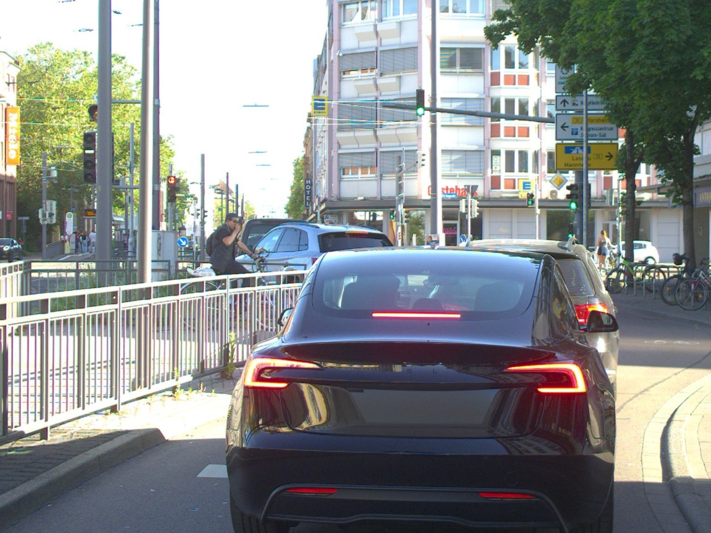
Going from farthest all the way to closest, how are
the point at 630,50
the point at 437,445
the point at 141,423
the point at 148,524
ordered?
the point at 630,50 → the point at 141,423 → the point at 148,524 → the point at 437,445

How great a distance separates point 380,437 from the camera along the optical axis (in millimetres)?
6859

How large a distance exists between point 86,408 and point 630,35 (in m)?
19.8

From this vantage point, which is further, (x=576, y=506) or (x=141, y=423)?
(x=141, y=423)

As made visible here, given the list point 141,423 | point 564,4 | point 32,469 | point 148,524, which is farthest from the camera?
point 564,4

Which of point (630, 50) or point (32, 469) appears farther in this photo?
point (630, 50)

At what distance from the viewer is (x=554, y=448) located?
22.8 feet

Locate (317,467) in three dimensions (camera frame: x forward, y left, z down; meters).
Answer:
(6.90, 0.16, 0.87)

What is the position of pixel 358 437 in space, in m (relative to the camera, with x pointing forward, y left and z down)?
(6.90, -0.01, 0.74)

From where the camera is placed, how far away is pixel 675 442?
11782mm

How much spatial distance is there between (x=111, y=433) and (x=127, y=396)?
0.74m

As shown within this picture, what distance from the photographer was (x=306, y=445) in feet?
22.9

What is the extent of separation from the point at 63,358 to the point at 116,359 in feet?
3.65

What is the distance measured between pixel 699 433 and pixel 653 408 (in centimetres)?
173

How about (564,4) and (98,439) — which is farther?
(564,4)

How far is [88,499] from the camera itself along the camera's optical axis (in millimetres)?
8920

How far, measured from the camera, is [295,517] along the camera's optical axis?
6959mm

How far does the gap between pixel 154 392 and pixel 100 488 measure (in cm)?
323

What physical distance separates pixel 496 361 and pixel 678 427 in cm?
621

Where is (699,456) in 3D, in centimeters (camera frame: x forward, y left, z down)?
(1085, -236, 129)

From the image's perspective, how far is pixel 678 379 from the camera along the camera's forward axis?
54.0 feet

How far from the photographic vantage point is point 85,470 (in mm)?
9358

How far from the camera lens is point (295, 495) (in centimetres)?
691
